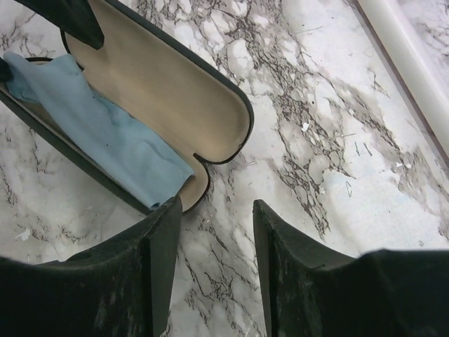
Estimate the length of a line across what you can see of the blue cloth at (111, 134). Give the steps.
Real span ≈ 13.7 cm
Endpoints: (15, 53), (178, 190)
Span in pixels = √((178 − 15)² + (190 − 53)²) = 213 px
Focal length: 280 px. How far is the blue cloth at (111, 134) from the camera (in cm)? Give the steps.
Distance = focal length × real span ÷ span in pixels = 280 × 13.7 ÷ 213 = 18.0 cm
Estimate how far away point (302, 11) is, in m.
0.27
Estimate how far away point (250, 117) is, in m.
0.17
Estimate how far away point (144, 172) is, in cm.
18.6
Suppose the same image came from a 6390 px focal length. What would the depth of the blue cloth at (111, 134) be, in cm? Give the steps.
Distance = focal length × real span ÷ span in pixels = 6390 × 13.7 ÷ 213 = 411.0 cm
